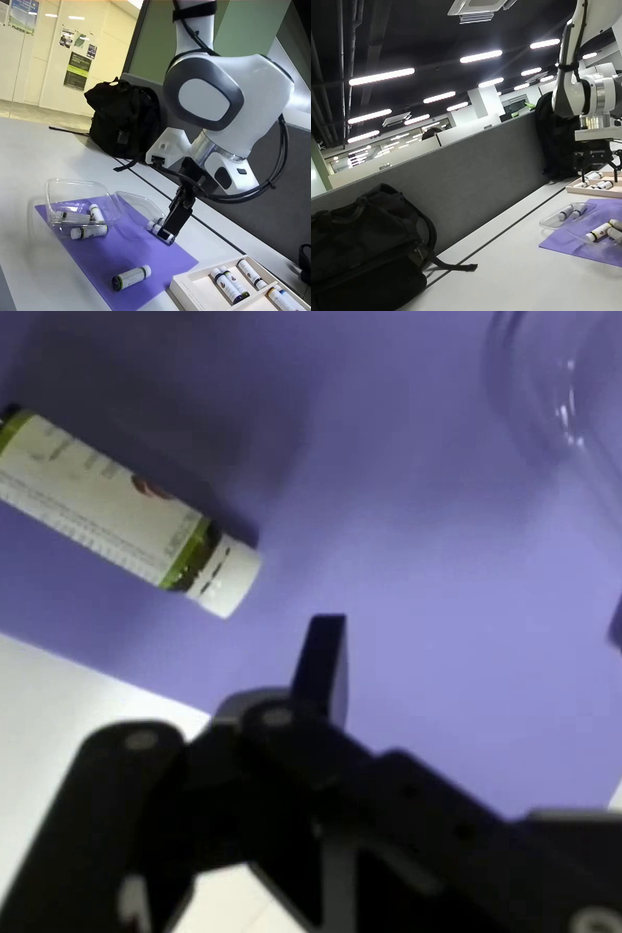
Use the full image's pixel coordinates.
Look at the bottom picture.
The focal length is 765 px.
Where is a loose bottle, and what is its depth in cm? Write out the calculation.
Pixel: (111, 506)
Opposite edges: (92, 551), (136, 474)
Size in the image = √((136 − 92)² + (551 − 474)²) = 89 px
Physical size ≈ 2.4 cm
Distance from the camera = focal length × physical size / size in the image = 765 × 2.4 / 89 = 20.6 cm
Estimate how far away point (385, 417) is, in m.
0.240
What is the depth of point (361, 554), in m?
0.245
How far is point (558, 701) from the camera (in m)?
0.273
